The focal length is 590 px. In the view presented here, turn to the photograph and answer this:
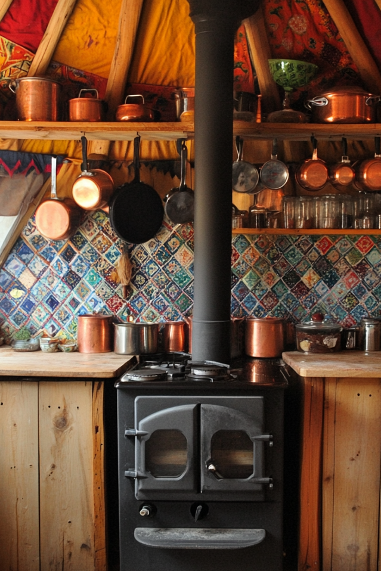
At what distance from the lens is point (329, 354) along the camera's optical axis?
309 cm

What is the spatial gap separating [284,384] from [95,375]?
84 cm

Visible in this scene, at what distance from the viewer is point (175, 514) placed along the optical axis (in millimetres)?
2599

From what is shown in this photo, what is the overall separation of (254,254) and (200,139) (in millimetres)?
867

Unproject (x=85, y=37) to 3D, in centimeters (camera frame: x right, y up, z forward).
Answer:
(-56, 133, 320)

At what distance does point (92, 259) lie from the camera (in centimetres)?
348

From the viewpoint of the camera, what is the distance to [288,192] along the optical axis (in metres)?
3.41

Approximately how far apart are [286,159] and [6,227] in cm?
165

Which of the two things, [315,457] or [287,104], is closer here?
[315,457]

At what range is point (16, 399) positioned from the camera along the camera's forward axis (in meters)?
2.70

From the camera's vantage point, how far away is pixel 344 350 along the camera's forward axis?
3.21m

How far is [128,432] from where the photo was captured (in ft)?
8.40

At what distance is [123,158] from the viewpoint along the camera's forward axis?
3.46 m

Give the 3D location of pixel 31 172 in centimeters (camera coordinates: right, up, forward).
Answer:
(-90, 64, 338)

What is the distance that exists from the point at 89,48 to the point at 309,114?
4.09ft

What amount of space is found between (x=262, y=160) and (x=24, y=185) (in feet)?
4.48

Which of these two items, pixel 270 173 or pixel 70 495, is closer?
pixel 70 495

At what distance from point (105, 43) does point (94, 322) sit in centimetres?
151

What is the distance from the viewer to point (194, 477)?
2540mm

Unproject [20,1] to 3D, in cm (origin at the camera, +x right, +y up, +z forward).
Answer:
(-86, 144, 304)

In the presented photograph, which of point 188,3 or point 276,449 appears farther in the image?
point 188,3
